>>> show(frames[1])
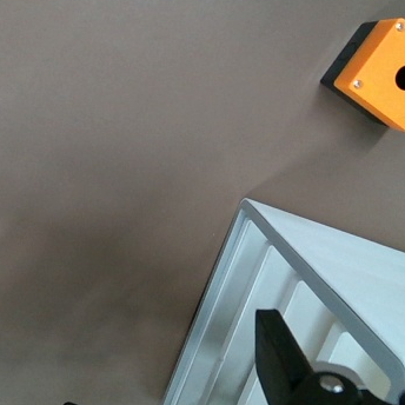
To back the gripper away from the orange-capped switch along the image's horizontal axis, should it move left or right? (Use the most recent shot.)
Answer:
left
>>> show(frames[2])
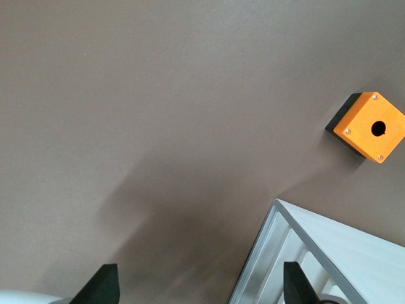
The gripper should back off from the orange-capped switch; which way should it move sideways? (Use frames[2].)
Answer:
left
